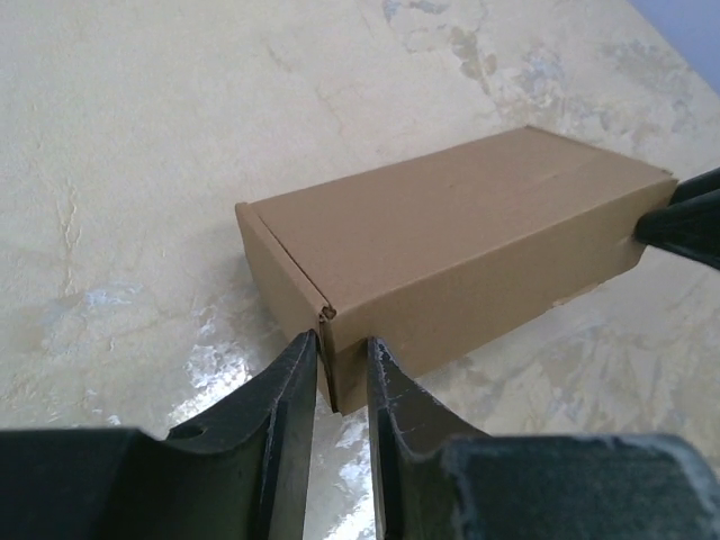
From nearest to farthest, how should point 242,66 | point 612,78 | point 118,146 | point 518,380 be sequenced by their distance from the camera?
point 118,146 → point 518,380 → point 242,66 → point 612,78

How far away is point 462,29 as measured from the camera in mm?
377

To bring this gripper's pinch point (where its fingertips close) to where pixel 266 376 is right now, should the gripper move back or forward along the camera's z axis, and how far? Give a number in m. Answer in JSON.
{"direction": "back", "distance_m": 0.044}

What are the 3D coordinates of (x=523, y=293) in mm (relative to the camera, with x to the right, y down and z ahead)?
(66, 8, 185)

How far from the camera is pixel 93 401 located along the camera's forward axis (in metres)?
0.19

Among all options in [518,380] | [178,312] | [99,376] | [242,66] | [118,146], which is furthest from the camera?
[242,66]

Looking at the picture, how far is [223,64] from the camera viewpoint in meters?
0.28

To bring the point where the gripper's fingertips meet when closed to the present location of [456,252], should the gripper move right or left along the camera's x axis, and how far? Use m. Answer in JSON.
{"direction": "right", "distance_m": 0.040}

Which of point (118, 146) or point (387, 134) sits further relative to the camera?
point (387, 134)

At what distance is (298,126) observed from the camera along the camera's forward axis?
0.28 meters

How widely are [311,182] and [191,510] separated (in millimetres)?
234

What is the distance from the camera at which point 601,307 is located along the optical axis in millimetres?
309

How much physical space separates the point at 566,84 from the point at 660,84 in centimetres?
14.0

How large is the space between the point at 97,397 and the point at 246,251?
0.300 feet

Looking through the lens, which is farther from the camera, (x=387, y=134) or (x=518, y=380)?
(x=387, y=134)

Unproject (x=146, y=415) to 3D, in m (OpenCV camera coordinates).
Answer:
(-0.099, 0.064, 0.195)

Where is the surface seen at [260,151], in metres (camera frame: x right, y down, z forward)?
(-0.065, -0.074, 0.265)

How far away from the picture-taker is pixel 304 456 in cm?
12.4

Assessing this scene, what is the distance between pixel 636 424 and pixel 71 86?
397 millimetres

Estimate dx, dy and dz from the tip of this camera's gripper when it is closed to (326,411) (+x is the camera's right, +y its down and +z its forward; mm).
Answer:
(-12, 45, 73)

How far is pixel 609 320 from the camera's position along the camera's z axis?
1.005 ft

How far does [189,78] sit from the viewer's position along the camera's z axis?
26.8 centimetres

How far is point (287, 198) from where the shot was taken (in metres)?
0.20

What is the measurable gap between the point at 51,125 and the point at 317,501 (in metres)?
0.24

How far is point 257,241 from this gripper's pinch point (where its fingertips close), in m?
0.06

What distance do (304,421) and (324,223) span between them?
0.08m

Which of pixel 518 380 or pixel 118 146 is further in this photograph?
pixel 518 380
